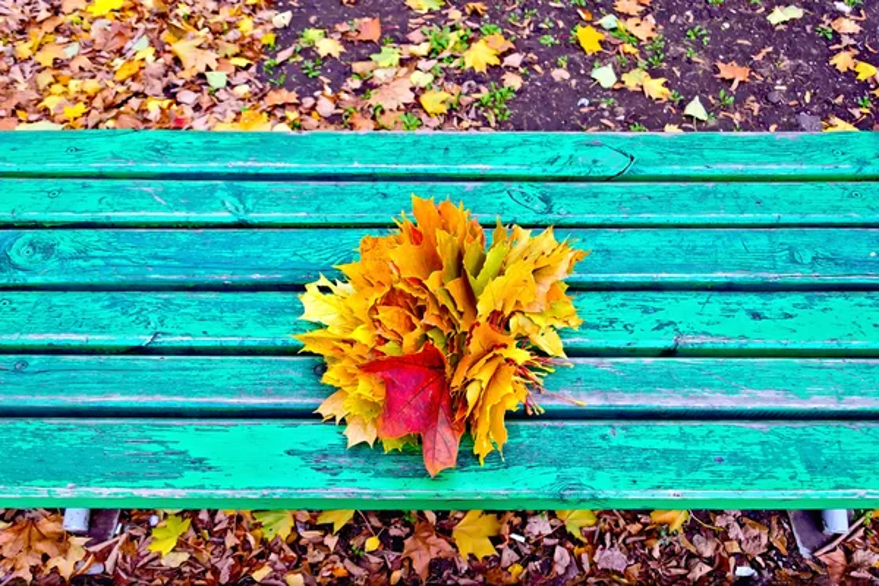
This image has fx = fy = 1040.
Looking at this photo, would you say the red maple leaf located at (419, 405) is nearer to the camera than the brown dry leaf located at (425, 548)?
yes

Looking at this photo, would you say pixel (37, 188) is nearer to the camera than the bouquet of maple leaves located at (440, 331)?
no

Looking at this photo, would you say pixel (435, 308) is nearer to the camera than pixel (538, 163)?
yes

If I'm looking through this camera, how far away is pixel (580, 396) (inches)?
approx. 46.4 inches

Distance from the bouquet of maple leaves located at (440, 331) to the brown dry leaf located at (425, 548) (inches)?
approx. 18.3 inches

